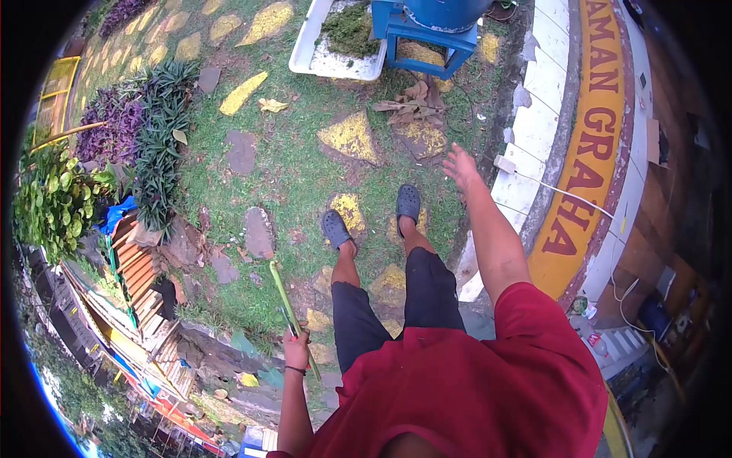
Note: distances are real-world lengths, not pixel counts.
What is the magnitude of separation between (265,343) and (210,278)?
2.293 feet

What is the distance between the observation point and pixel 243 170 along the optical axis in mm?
1181

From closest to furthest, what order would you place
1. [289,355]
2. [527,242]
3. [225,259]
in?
[289,355] < [527,242] < [225,259]

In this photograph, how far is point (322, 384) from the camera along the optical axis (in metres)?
1.884

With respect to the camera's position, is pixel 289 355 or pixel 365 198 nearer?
pixel 289 355

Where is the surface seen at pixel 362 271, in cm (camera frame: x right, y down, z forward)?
(-3.9, 20.8, 135.3)

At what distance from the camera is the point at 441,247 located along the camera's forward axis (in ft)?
4.241

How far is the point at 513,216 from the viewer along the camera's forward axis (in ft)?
3.551

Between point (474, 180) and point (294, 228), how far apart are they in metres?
1.021

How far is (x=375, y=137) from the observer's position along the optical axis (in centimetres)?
107.1

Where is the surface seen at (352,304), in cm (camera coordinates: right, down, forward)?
(-5.3, 21.8, 71.5)

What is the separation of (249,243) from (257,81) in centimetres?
100.1

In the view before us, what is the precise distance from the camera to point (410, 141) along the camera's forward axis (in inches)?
42.40

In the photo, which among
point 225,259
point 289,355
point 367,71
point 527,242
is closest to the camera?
point 289,355

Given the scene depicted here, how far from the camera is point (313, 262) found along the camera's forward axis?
4.328 feet

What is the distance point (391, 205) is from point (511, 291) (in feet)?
3.174

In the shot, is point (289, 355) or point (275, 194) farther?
point (275, 194)

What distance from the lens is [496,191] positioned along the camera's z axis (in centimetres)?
102.1

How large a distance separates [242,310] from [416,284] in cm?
166.4

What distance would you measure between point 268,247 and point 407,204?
87.0 cm

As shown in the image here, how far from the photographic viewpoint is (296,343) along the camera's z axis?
0.508 m

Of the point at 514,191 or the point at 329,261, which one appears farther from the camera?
the point at 329,261

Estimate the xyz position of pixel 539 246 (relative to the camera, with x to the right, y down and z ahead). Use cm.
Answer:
(94.3, 6.0, 105.0)
